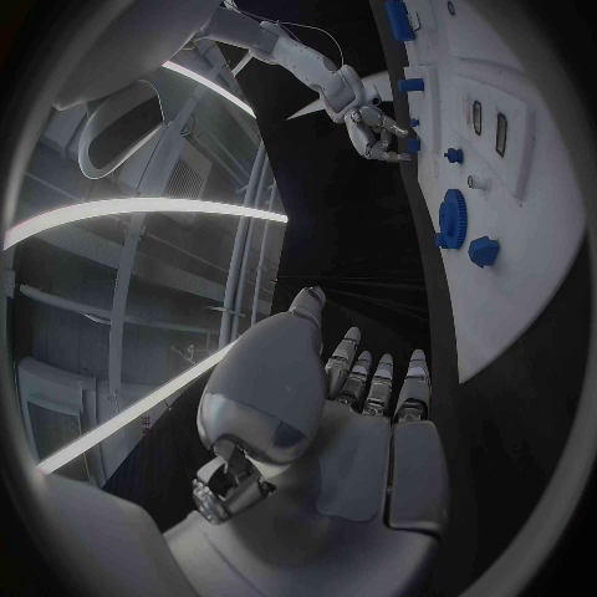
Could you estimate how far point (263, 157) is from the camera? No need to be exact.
7 ft.
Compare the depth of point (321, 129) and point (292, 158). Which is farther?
Point (292, 158).
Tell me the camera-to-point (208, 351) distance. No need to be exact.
7 ft.
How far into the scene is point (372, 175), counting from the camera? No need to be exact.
4 ft.
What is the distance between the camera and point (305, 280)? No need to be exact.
4 ft.
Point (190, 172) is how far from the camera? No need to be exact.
6 ft.
